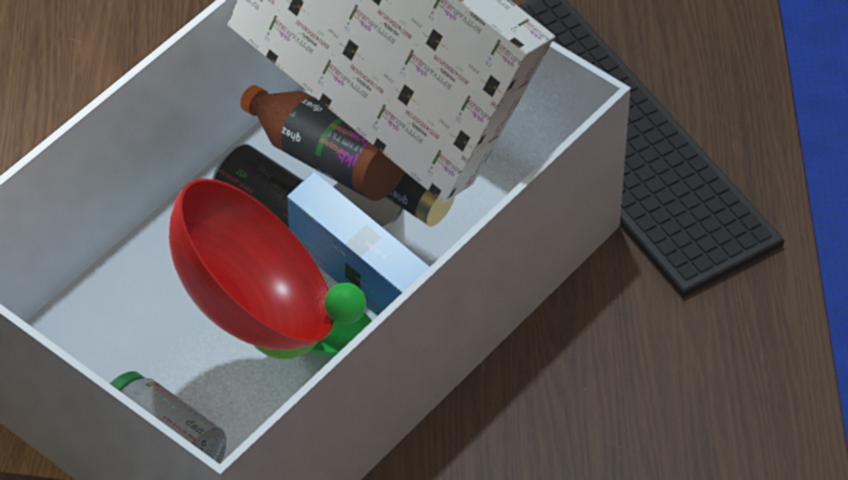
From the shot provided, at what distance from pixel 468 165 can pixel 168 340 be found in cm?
37.7

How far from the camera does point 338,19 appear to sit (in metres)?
2.574

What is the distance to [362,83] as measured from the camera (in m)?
2.588

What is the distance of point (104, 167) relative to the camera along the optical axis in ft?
8.793

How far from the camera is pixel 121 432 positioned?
243.2cm

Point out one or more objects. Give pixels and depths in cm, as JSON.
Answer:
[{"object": "ball", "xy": [345, 303], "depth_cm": 250.8}, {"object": "bowl", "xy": [246, 268], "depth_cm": 257.8}]

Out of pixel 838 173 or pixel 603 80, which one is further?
pixel 838 173

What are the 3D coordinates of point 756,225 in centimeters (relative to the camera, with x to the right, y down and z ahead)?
(35.1, -1.5, 276.7)

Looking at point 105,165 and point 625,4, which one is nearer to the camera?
point 105,165

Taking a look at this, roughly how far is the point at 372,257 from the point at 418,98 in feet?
0.530

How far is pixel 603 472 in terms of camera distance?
2.595 metres

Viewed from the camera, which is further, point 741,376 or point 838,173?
point 838,173

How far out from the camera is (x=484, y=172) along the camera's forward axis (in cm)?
283.4

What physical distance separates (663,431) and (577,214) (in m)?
0.239

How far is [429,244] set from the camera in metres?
2.773

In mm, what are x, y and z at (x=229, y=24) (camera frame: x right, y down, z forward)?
(-197, -218, 2655)

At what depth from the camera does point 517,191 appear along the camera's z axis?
2.535 m

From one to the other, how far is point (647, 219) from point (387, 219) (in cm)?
27.5
